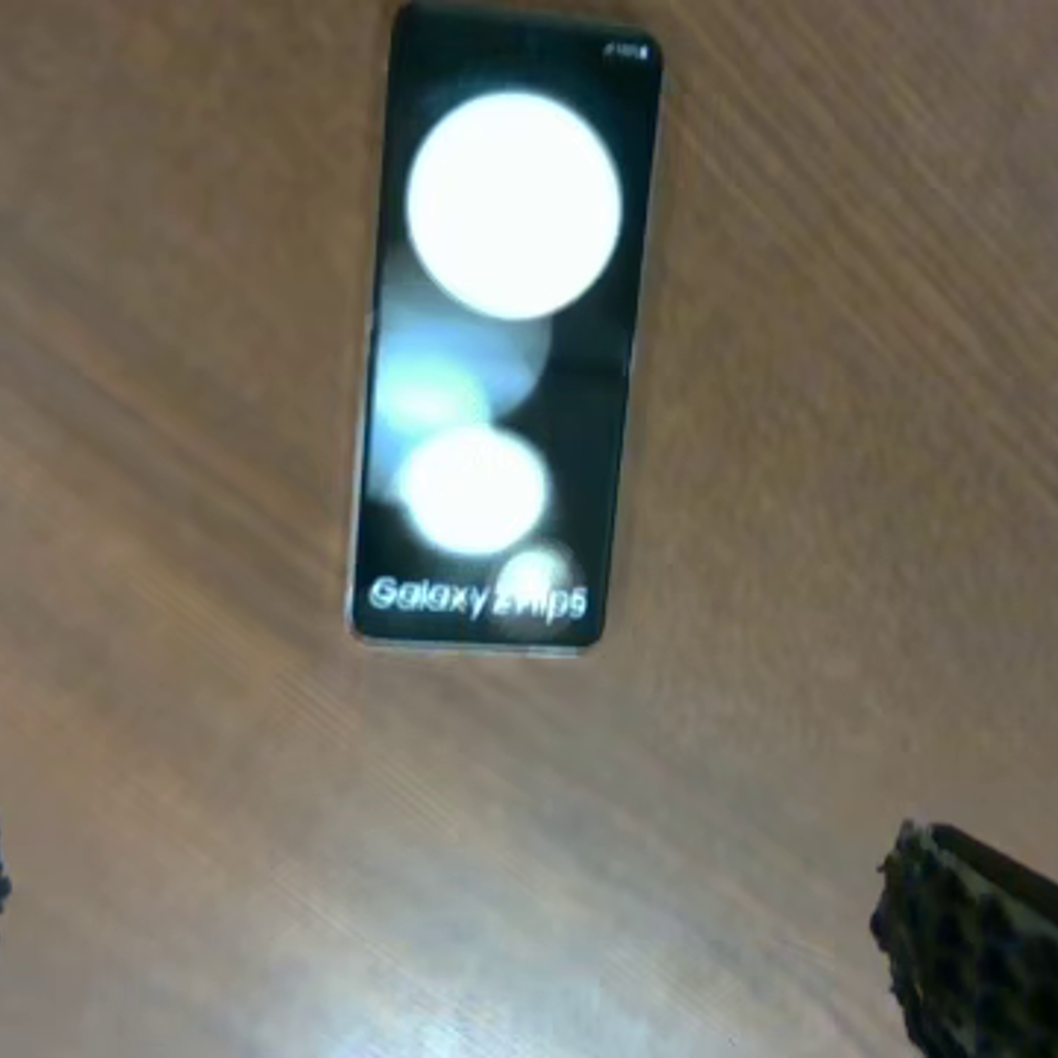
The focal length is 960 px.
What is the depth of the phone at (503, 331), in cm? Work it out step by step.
True size ≈ 7.0 cm
Edges: (371, 319), (632, 343)
Apparent size = √((632 − 371)² + (343 − 319)²) = 262 px
Distance = focal length × true size ÷ apparent size = 960 × 7.0 ÷ 262 = 25.6 cm
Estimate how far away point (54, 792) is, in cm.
26.0
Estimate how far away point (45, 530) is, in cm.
25.0
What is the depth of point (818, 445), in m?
0.276
